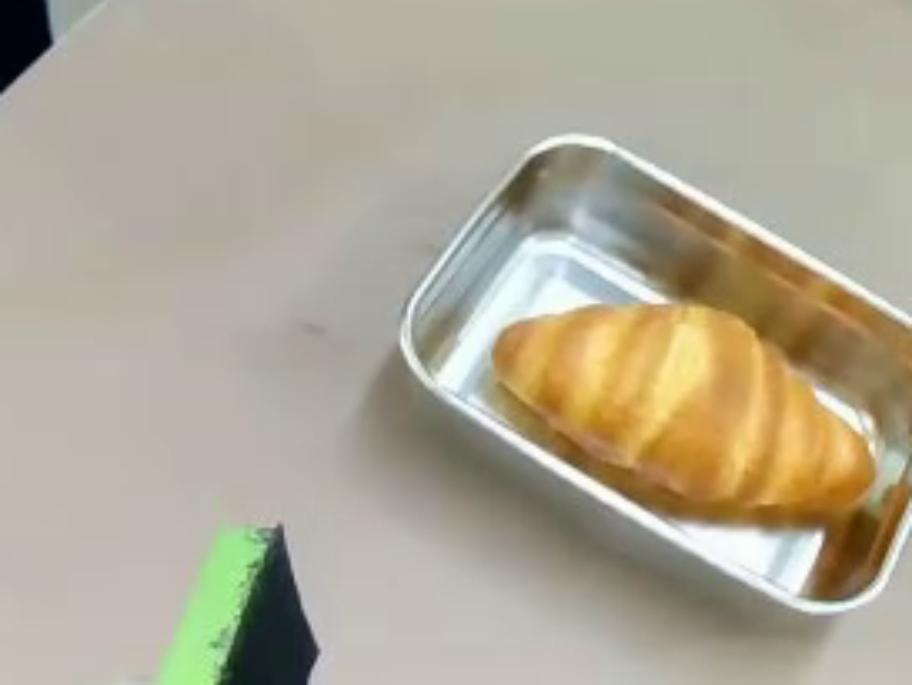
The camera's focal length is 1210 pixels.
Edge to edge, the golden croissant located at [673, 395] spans 69 millimeters.
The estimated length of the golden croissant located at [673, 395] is 144 millimeters.
